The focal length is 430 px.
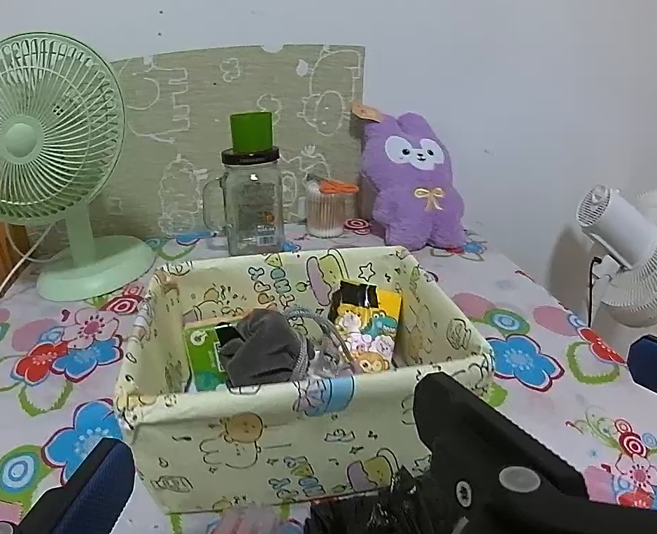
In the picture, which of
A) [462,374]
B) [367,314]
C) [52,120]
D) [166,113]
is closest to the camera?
[462,374]

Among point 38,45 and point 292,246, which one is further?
point 292,246

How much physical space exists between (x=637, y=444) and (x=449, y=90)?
0.589 m

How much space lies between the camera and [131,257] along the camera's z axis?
51.9 centimetres

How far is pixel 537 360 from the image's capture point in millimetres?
362

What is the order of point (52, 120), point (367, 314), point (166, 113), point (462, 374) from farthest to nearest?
point (166, 113) > point (52, 120) > point (367, 314) > point (462, 374)

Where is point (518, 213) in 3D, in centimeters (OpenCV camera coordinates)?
(37.2, -11.1, 78.4)

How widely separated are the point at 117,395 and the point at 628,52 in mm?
1060

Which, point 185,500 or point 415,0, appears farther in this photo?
point 415,0

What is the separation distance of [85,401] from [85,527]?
27.8 centimetres

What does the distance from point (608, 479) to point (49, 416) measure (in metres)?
0.433

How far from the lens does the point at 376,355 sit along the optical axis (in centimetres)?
30.0

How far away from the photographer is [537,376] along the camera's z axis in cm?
33.8

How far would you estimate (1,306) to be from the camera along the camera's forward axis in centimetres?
44.6

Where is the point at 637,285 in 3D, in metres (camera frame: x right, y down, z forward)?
(0.568, 0.016, 0.643)

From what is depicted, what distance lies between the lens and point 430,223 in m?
0.572

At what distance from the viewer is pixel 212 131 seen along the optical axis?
1.982ft

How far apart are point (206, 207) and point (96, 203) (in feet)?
0.578

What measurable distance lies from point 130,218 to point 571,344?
62.4cm

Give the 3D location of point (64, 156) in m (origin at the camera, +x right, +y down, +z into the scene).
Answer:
(-0.262, -0.119, 0.366)

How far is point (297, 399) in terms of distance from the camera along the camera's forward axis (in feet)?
0.609

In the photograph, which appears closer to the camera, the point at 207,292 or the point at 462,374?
the point at 462,374

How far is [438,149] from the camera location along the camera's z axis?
2.004 feet
